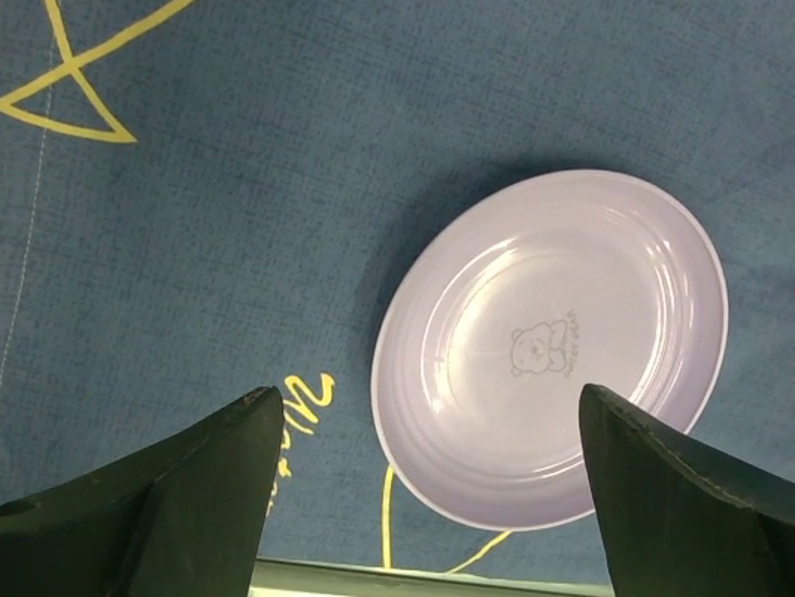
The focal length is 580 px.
Given a maximum fingertip travel of 300 mm, is the cloth located at (220, 172) within reach of the gripper? (yes/no) Yes
Is the plate located at (577, 279) located right of the jaws in this frame? (yes/no) Yes
In screen terms, is the cloth located at (220, 172) up or down from the plate located at (577, 279)? Up
